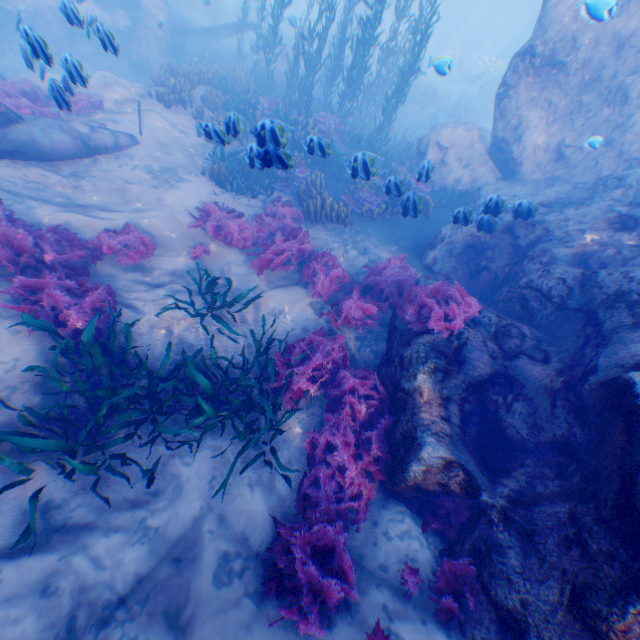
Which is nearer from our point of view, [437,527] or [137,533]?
[137,533]

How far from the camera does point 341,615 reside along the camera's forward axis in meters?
3.63

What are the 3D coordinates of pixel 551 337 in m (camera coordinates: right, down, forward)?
(4.49, 0.34, 6.20)

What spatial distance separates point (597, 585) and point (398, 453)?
2.47 metres

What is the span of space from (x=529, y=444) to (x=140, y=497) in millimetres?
5681

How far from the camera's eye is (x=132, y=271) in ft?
22.5

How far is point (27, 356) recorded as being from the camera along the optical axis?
4.94m

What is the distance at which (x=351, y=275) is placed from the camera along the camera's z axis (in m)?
8.07

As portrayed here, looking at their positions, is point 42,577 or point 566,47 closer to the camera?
point 42,577

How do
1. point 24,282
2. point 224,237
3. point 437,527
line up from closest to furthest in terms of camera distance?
point 437,527
point 24,282
point 224,237

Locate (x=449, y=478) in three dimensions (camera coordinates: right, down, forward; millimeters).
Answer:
(1758, 2152, 4344)

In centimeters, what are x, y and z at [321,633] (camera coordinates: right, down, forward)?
(2, 320, 326)

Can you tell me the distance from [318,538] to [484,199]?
1167cm

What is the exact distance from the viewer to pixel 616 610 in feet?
9.31

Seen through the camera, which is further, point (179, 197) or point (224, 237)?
point (179, 197)

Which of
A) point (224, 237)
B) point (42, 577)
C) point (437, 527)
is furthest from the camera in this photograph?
point (224, 237)

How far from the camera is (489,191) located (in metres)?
11.4

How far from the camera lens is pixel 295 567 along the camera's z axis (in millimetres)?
3902

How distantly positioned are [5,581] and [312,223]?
929 cm

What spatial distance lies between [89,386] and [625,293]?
885cm

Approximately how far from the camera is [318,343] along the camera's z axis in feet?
20.6

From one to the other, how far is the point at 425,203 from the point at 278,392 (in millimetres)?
8442

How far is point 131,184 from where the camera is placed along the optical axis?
8.89 meters
